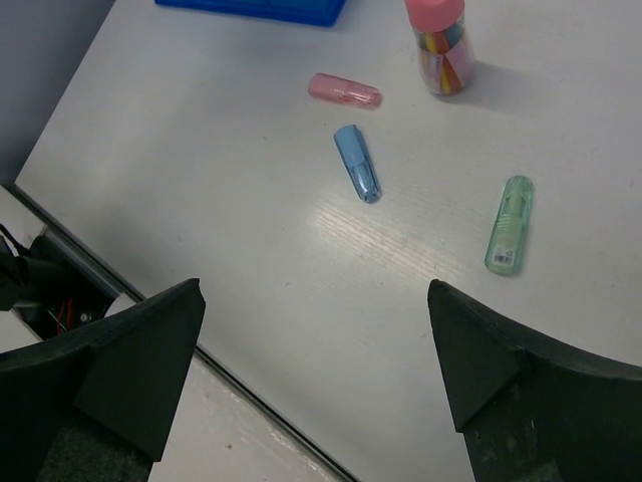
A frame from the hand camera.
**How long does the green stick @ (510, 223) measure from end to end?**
8.7 centimeters

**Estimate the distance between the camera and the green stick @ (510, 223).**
32.4 centimeters

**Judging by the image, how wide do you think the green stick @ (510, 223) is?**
2.5 centimeters

